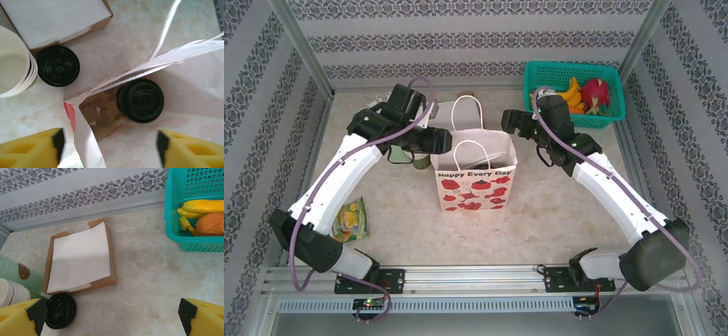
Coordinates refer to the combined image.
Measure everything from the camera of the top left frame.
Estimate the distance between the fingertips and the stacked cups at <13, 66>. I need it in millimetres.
roughly 251 millimetres
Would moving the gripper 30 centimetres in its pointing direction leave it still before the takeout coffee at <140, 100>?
no
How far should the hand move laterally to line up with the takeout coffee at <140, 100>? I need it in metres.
0.058 metres to the right
